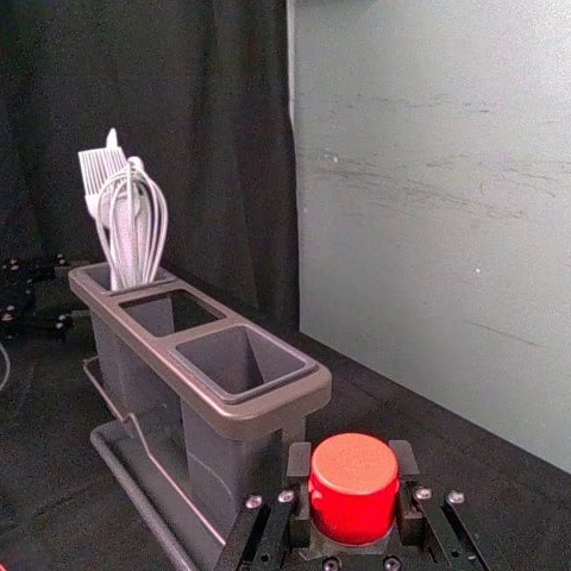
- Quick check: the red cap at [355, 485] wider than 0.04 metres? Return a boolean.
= false
